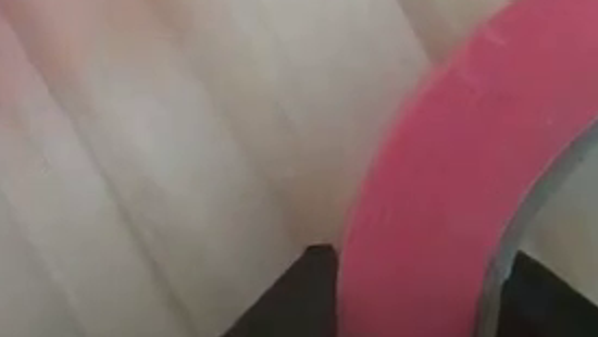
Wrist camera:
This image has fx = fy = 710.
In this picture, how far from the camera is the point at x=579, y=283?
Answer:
4.3 in
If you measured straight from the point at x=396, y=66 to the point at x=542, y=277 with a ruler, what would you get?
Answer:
1.6 in
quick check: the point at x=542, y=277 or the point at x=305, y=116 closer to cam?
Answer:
the point at x=542, y=277
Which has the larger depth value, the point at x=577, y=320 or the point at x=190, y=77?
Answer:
the point at x=190, y=77
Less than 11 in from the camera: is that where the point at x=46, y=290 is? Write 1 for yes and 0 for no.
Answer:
1
